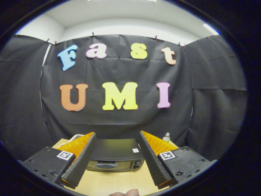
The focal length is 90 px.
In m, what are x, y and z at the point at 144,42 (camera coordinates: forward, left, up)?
(0.869, -0.202, 0.780)

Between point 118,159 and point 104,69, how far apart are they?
0.845 metres

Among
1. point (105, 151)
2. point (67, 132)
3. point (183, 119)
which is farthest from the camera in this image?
point (183, 119)

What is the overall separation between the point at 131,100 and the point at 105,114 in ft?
0.976

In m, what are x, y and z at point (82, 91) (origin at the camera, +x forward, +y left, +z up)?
(0.747, 0.459, 0.070)

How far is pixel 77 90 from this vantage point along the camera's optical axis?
0.738m

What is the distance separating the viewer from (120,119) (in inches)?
31.68

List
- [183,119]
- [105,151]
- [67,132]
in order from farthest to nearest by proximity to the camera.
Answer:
[183,119], [67,132], [105,151]

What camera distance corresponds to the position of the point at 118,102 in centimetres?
81.7

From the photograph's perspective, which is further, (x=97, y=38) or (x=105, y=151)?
(x=97, y=38)

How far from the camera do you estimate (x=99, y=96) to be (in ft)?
2.580

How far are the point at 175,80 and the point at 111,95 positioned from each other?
0.732m

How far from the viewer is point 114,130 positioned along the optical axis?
78.4 cm

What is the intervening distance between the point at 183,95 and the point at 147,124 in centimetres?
58.8

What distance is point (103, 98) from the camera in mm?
794

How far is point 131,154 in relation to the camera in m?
0.347

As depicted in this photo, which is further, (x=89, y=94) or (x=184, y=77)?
(x=184, y=77)

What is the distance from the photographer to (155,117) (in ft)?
2.845

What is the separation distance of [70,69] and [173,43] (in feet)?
4.696

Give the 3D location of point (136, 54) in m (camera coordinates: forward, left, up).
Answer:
(0.847, -0.077, 0.537)

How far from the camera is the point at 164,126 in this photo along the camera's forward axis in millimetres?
884

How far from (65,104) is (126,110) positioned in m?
0.628

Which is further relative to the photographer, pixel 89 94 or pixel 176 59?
pixel 176 59
